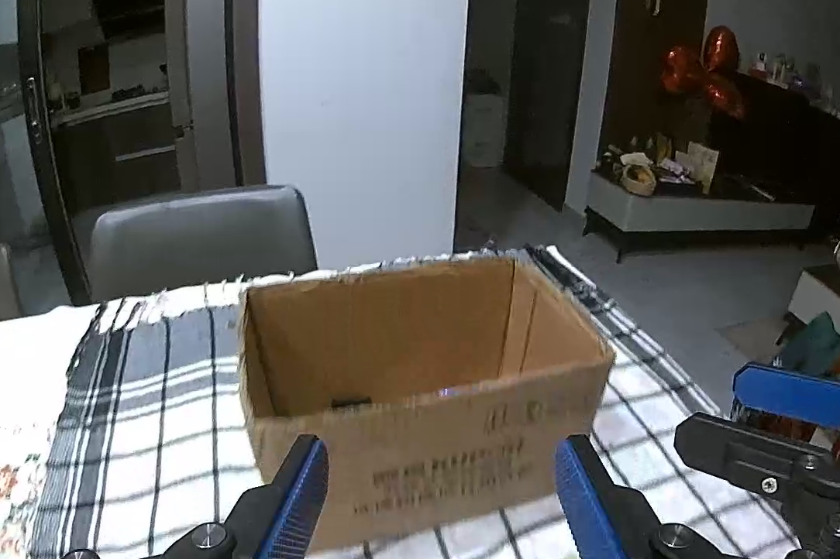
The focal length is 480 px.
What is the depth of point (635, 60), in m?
2.10
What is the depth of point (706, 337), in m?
1.84
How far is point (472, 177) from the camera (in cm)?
334.4
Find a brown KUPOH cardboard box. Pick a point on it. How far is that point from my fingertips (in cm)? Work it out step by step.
Where the fingertips would meet: at (440, 446), depth ≈ 13.1 cm
Brown KUPOH cardboard box: at (328, 364), depth ≈ 39.5 cm
Forward = object depth − fingertip depth = 39.5 − 13.1 = 26.4 cm
Right of the fingertips ≈ -9.5 cm
Down from the fingertips ≈ 0.0 cm
Total distance = √(forward² + right² + down²) = √(26.4² + (-9.5)² + 0.0²) = 28.1 cm
